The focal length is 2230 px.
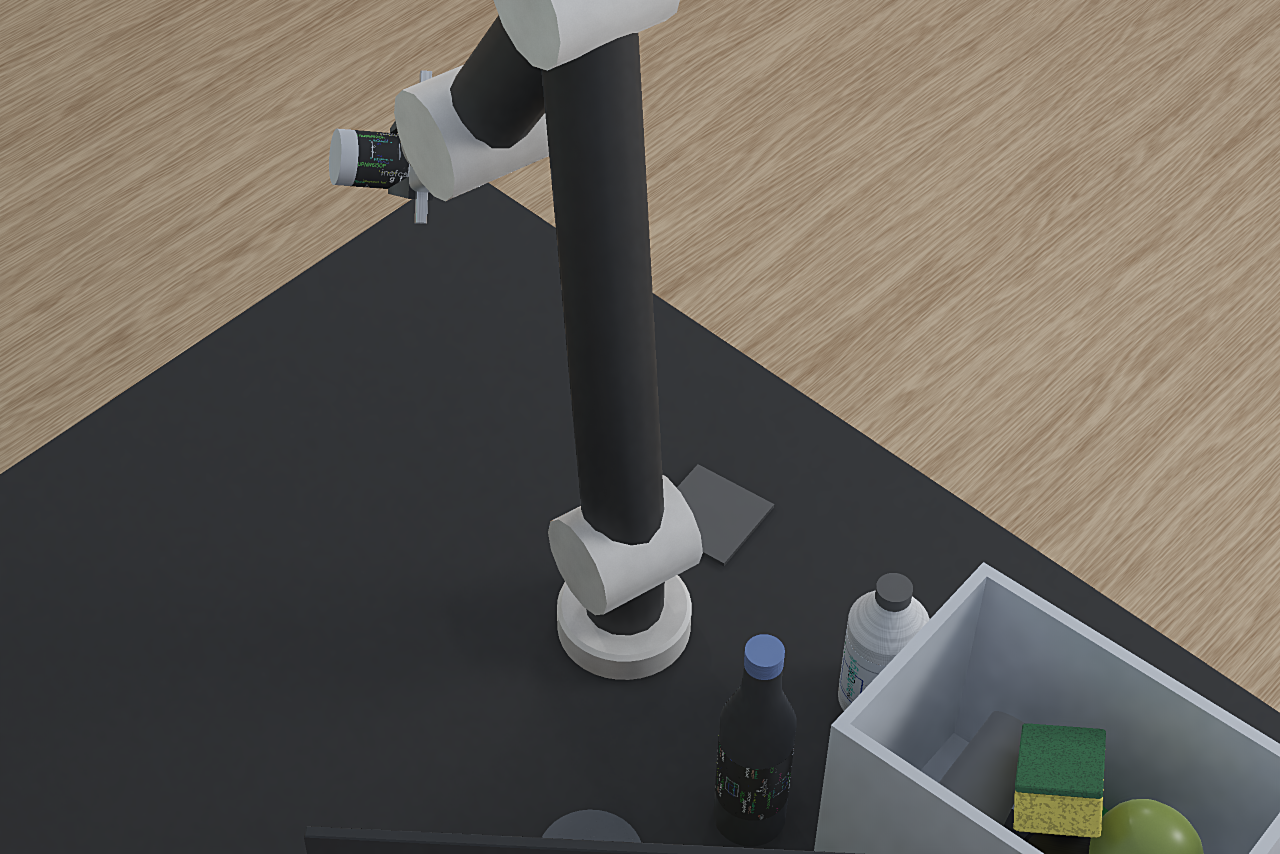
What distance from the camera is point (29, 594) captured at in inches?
78.34

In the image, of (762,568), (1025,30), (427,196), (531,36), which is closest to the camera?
(531,36)

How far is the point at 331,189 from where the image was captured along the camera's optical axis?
3.284 metres

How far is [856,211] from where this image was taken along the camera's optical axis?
10.720 feet

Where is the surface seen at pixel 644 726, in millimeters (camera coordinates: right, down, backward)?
(4, 255, -1905)

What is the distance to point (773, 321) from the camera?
311.6 centimetres

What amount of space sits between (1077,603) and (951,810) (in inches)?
17.50

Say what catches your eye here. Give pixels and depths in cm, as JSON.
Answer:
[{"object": "tile", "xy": [722, 512], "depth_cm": 205.7}]

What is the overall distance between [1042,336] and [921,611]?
1332 millimetres

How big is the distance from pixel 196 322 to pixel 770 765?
62.58 inches

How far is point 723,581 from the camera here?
201.0cm

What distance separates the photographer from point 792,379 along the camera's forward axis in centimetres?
304.3

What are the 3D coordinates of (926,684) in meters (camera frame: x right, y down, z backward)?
(0.225, 0.203, -1.757)

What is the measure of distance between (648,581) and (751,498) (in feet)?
0.789

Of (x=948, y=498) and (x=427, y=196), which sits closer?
(x=427, y=196)

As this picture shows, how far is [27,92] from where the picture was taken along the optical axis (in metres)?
3.420

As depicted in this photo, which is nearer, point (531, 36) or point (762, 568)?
point (531, 36)

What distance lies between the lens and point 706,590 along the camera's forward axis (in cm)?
200.3
